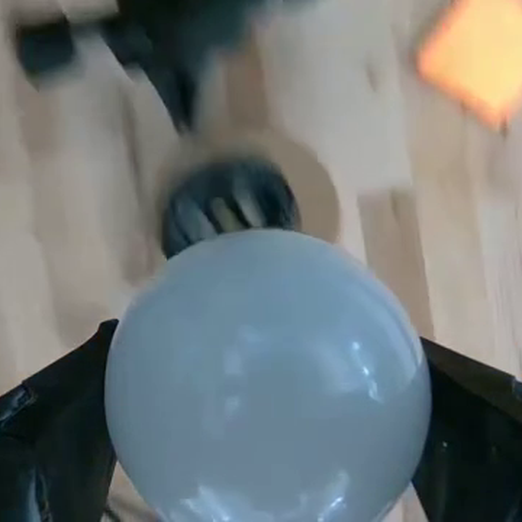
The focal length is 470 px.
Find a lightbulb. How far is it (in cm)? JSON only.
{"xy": [267, 379], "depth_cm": 7.4}
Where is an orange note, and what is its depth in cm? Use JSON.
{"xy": [493, 48], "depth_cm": 34.3}
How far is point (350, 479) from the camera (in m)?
0.074
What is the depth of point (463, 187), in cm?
36.0
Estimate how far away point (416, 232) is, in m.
0.366
